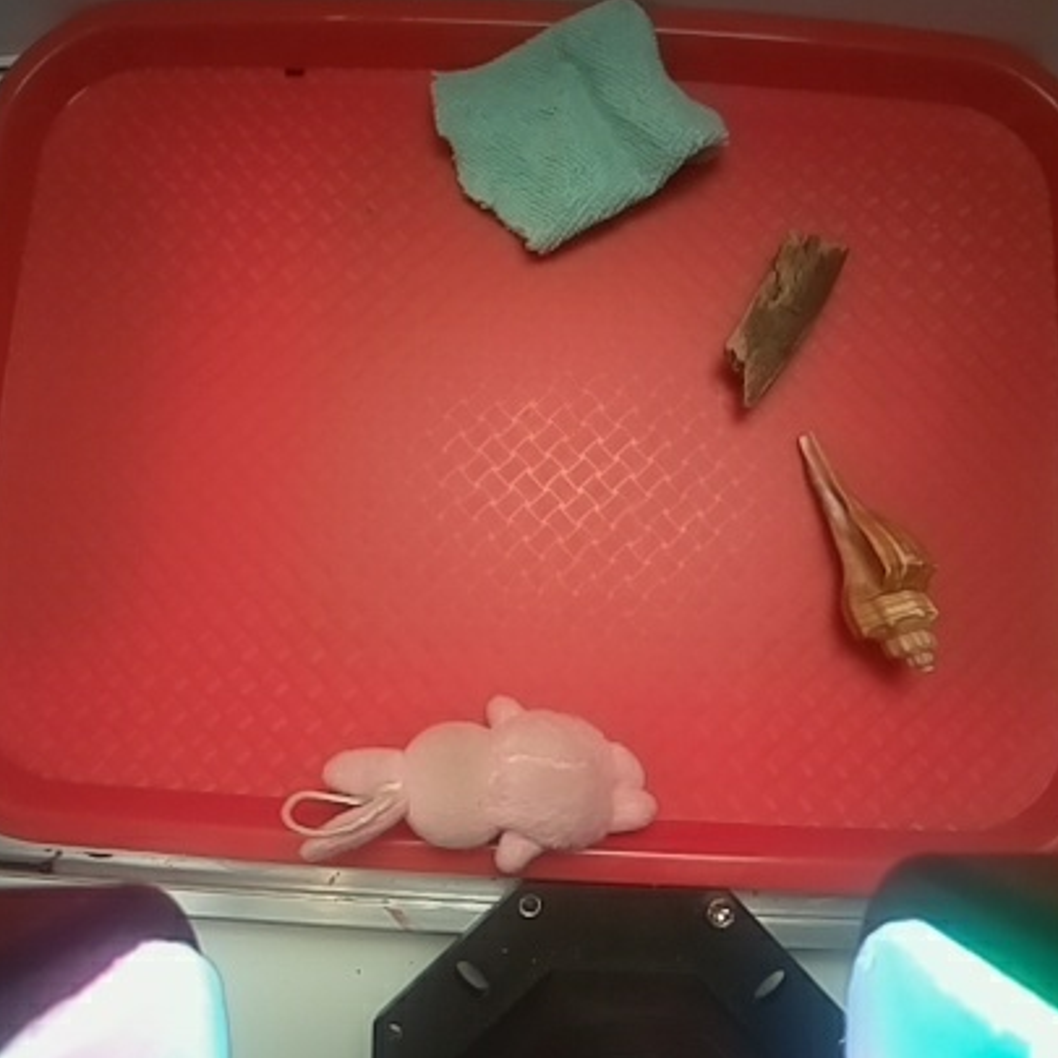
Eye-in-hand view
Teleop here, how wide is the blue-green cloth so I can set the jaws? 8 centimeters
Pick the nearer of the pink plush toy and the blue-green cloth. The pink plush toy
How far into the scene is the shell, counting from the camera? 27 centimeters
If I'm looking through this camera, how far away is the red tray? 30 centimeters
